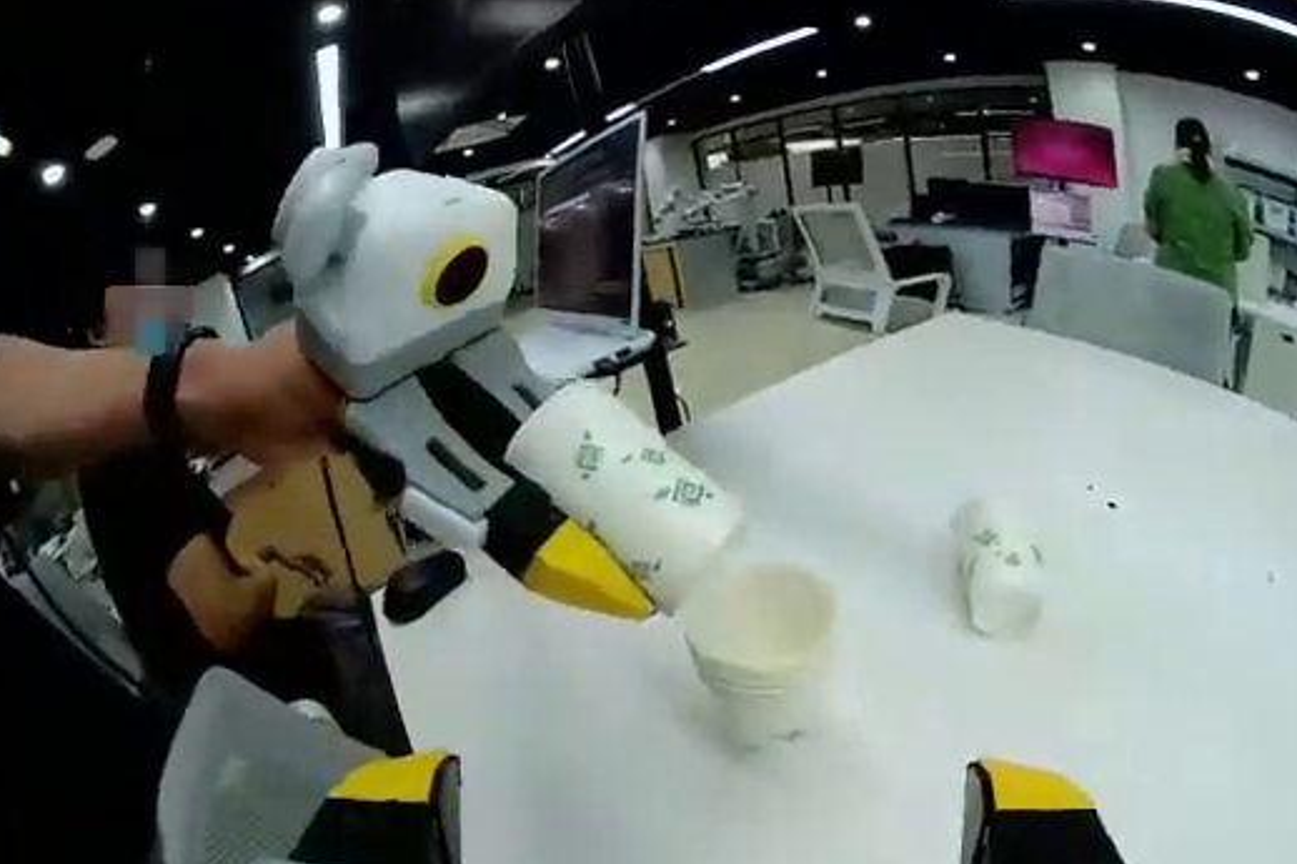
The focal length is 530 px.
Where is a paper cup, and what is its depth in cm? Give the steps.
Pixel: (602, 467)
Edges: (541, 406), (709, 563)
Span in pixels = sqrt((709 - 541)^2 + (563 - 406)^2) = 230 px
Actual span ≈ 8.7 cm
Depth = focal length * actual span / span in pixels = 530 * 8.7 / 230 = 20.0 cm
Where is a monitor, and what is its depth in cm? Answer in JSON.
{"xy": [592, 191], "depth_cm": 52.0}
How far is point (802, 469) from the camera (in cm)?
55.5
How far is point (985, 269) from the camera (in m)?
3.235
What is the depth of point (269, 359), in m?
0.149
